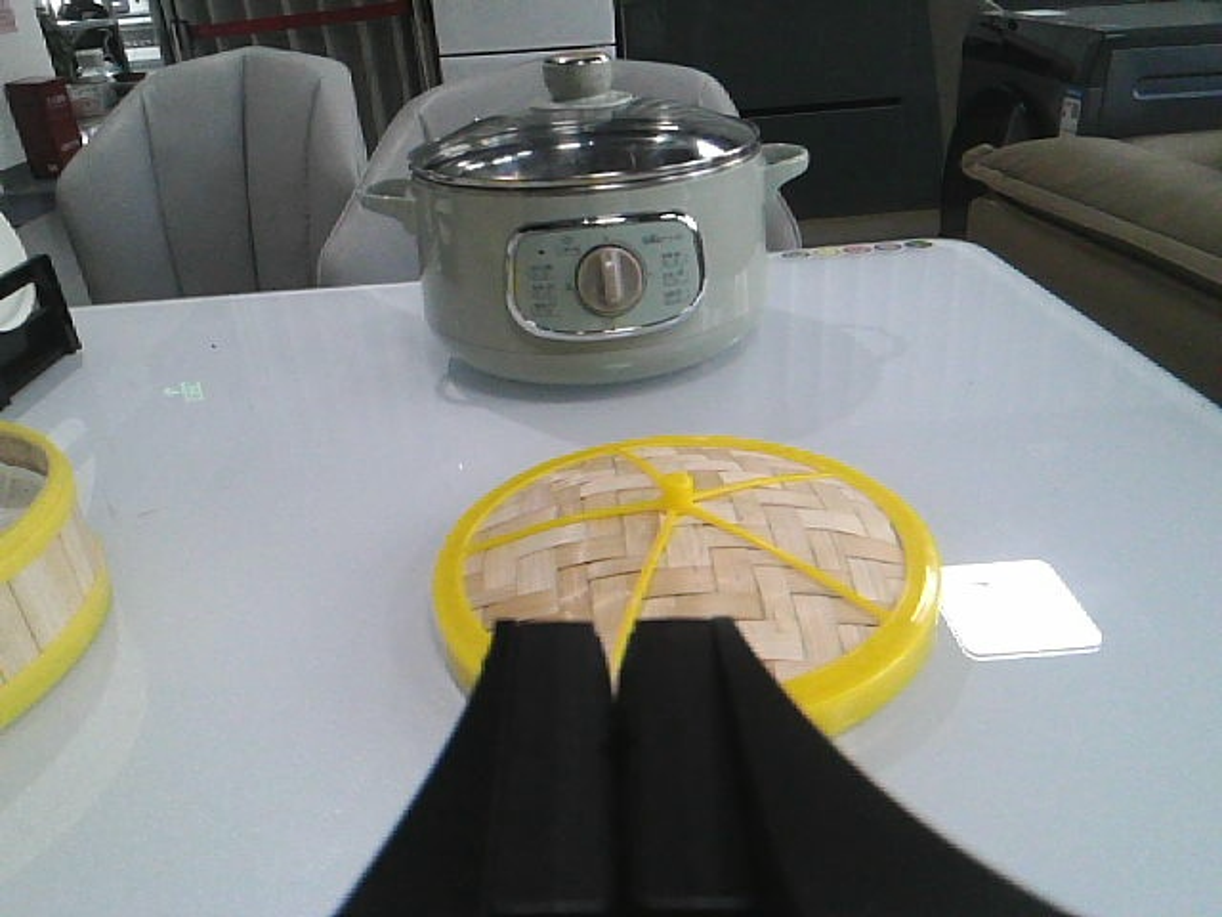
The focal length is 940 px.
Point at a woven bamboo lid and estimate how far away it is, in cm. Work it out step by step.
Pixel: (778, 539)
Opposite edges: (448, 541), (936, 605)
Size in pixels = √((936 − 448)² + (605 − 541)²) = 492 px
Physical size ≈ 21.4 cm
Depth = focal length × physical size ÷ size in pixels = 940 × 21.4 ÷ 492 = 40.9 cm
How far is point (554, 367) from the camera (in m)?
0.594
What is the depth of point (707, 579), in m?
0.374
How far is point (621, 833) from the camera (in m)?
0.081
